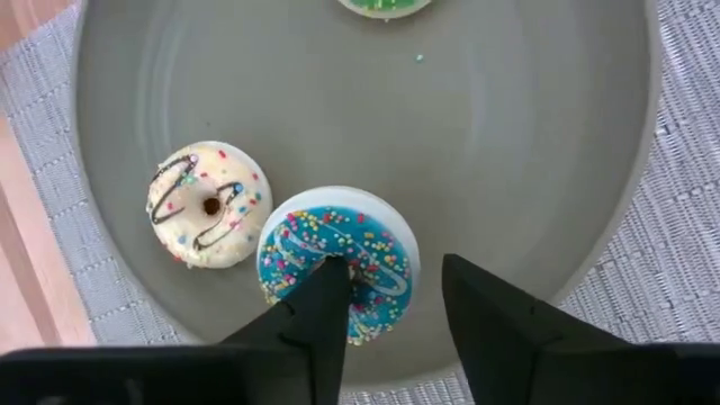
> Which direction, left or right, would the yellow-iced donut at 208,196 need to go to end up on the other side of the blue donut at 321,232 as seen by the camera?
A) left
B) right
B) right
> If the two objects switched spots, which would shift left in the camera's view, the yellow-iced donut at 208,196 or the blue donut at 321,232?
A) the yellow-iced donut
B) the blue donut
B) the blue donut
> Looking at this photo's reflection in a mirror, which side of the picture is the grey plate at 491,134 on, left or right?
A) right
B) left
B) left
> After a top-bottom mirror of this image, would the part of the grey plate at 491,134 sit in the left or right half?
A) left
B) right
B) right
